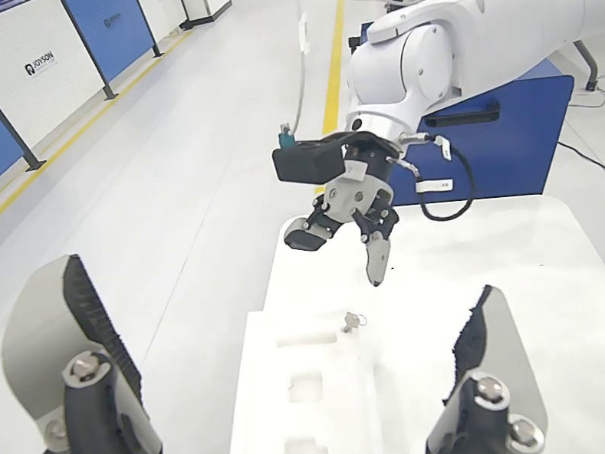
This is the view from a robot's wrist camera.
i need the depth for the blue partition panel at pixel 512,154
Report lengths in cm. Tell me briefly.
Looks like 76.8 centimeters.

